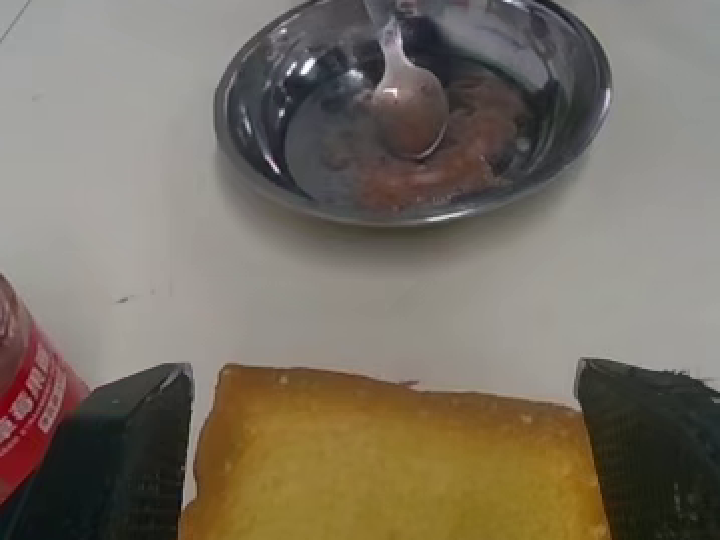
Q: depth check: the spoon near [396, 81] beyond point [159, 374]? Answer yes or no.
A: yes
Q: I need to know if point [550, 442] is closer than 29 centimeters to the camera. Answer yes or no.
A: yes
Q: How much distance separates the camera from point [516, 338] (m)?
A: Depth: 0.233 meters.
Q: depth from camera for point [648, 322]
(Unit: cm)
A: Point [648, 322] sits about 23.1 centimeters away.
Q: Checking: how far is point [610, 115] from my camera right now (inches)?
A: It's roughly 11.5 inches from the lens.
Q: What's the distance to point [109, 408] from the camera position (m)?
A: The camera is 0.082 meters from point [109, 408].
